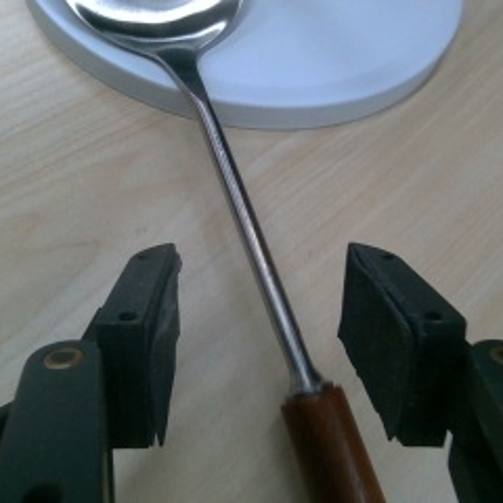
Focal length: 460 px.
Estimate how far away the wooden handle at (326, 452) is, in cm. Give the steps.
Real span ≈ 1.7 cm
Endpoints: (298, 462), (362, 441)
Span in pixels = √((362 − 298)² + (462 − 441)²) = 67 px
Depth = focal length × real span ÷ span in pixels = 460 × 1.7 ÷ 67 = 11.7 cm
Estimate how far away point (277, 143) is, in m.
0.176
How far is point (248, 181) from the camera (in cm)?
16.7
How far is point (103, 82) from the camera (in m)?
0.178
